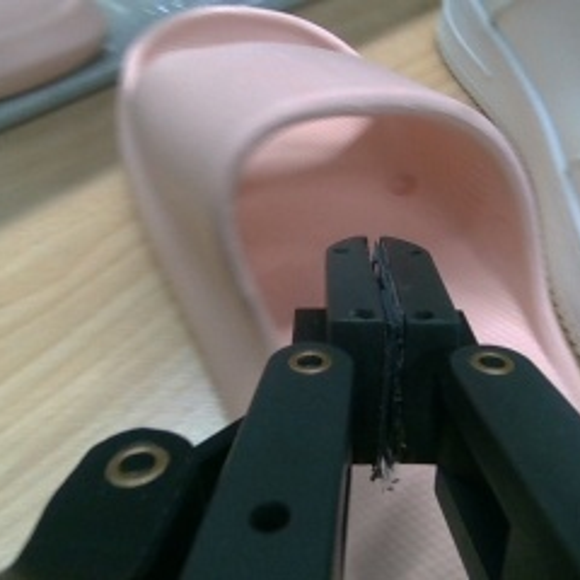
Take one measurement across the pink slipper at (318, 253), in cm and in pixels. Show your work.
Physical size ≈ 10.6 cm
Edges: (180, 301), (525, 182)
Size in the image = √((525 - 180)² + (301 - 182)²) = 365 px
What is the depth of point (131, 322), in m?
0.169
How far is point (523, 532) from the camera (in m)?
0.054
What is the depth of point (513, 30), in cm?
20.6
